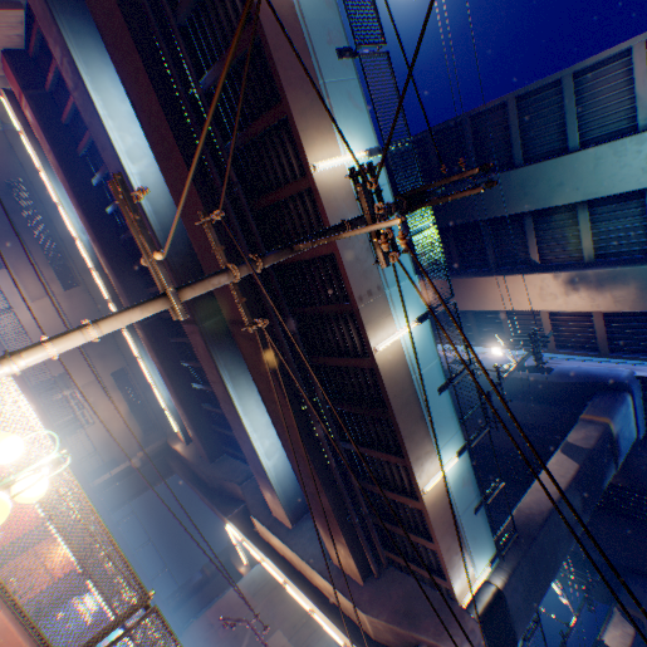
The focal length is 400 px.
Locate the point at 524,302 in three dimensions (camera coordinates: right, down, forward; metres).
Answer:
(11.18, -1.17, 22.03)

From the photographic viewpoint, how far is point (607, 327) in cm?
2093

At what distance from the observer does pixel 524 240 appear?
72.5 ft

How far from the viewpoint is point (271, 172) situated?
11.6 meters

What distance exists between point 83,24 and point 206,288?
1567 cm

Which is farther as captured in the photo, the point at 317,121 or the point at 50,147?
the point at 50,147

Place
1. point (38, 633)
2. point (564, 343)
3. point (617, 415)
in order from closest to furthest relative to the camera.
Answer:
point (38, 633) < point (617, 415) < point (564, 343)

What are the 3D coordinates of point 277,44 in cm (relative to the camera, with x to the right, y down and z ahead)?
(-107, -644, 946)

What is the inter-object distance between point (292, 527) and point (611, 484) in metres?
21.3

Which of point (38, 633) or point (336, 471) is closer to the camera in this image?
point (38, 633)

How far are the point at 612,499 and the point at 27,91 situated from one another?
143ft

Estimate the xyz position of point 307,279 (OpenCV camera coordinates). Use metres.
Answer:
(-0.51, -1.37, 12.68)

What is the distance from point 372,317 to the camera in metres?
11.3

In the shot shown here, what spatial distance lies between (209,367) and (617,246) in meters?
20.3

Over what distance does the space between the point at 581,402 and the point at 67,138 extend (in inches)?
1332

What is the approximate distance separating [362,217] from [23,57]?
87.8 feet

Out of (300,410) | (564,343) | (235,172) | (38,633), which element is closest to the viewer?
(38,633)

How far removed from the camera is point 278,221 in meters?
12.5

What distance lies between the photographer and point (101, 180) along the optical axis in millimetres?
24401

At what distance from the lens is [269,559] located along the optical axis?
811 inches

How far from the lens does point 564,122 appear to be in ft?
60.0

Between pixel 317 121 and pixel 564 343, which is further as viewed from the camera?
pixel 564 343

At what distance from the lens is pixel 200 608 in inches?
1541
